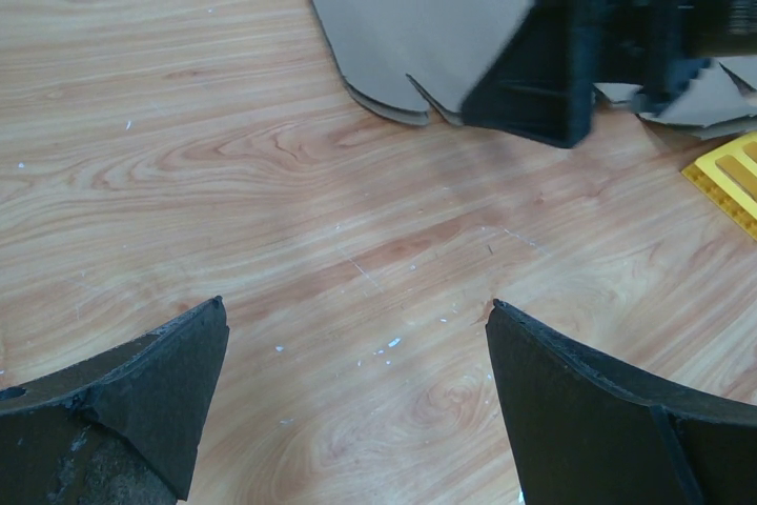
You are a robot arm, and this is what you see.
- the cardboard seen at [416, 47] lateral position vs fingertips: Right 49 mm
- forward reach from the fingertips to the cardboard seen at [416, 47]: 310 mm
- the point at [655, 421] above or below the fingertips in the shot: Below
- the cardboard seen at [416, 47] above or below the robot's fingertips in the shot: Above
